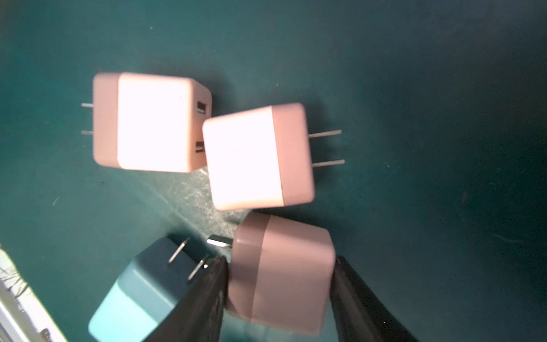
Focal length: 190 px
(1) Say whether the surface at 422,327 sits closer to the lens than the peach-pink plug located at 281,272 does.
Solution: No.
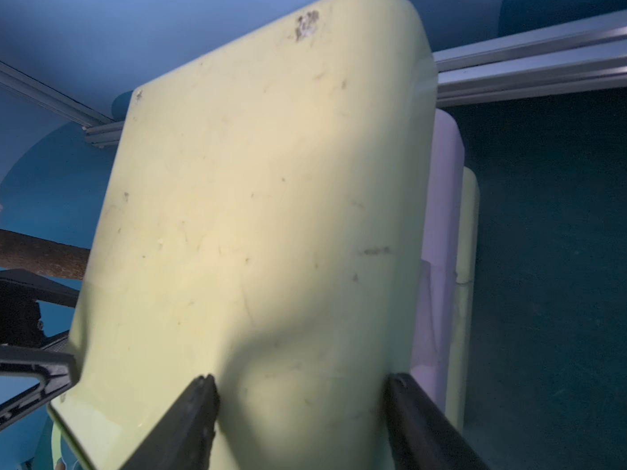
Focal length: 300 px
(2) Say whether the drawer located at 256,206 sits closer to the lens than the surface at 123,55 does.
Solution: Yes.
